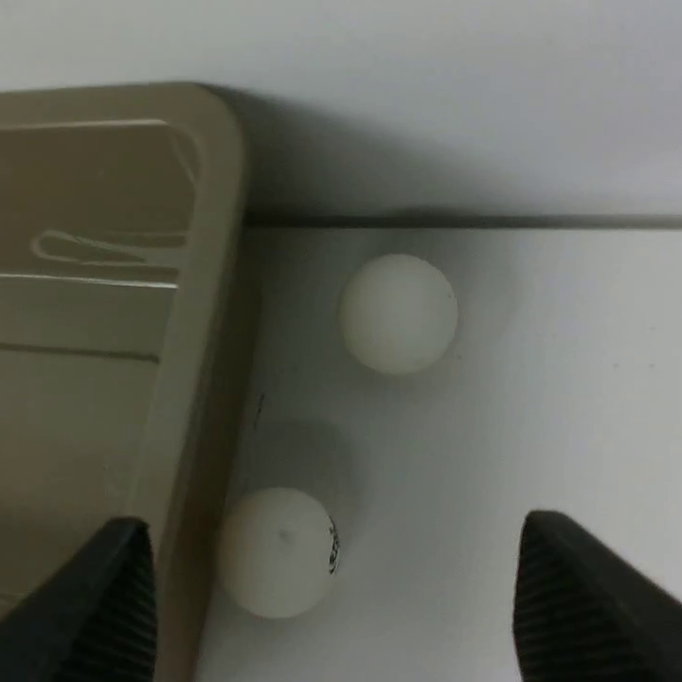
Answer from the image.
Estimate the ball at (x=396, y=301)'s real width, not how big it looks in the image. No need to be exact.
38 mm.
